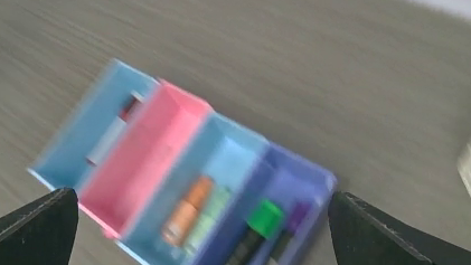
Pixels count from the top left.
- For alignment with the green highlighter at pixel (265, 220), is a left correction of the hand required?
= Nope
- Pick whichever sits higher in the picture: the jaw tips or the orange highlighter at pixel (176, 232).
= The jaw tips
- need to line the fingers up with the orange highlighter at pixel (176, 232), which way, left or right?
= left
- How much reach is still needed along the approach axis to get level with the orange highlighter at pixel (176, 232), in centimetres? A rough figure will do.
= 16
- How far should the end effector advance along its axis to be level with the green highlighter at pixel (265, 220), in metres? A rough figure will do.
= 0.15
